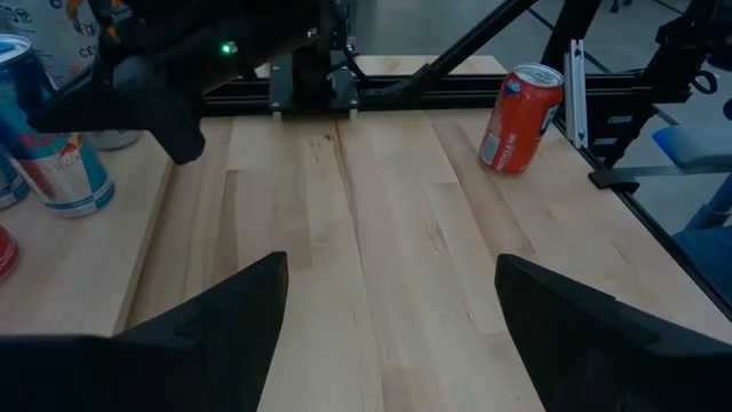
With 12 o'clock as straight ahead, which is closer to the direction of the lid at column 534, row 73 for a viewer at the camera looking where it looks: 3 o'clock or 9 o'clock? 3 o'clock
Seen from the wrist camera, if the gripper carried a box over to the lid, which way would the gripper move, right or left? Right
